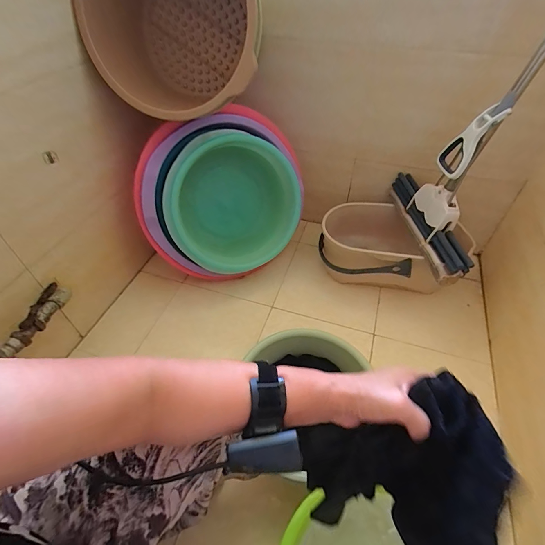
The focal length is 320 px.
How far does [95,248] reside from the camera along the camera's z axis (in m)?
0.880

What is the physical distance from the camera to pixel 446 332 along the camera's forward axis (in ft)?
2.974

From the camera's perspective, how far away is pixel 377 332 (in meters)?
0.906

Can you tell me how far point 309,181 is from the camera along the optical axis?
3.690ft

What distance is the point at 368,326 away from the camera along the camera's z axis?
914mm

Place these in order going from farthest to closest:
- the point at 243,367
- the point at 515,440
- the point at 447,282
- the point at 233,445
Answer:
1. the point at 447,282
2. the point at 515,440
3. the point at 243,367
4. the point at 233,445

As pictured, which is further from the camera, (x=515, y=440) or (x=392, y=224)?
(x=392, y=224)

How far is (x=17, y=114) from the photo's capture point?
1.834ft

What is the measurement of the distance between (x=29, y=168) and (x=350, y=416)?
720 millimetres

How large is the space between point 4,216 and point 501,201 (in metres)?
1.234

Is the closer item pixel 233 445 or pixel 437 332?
pixel 233 445

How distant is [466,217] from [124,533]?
3.655 feet

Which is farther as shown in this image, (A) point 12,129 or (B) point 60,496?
(A) point 12,129

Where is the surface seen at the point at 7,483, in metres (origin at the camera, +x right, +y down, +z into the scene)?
(-0.183, 0.146, 0.225)

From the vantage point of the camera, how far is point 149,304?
3.231ft

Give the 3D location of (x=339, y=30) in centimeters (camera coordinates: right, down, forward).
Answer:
(16.2, -58.5, 78.7)

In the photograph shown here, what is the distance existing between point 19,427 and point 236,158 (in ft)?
2.591

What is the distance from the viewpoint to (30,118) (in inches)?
22.95

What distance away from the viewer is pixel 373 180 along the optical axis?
1052 millimetres

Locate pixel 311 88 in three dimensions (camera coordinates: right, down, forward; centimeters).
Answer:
(10.5, -50.0, 88.3)

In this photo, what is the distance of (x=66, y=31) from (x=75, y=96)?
0.371ft

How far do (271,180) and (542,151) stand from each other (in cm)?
70.8

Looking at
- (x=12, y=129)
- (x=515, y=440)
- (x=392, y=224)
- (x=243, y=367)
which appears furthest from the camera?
(x=392, y=224)
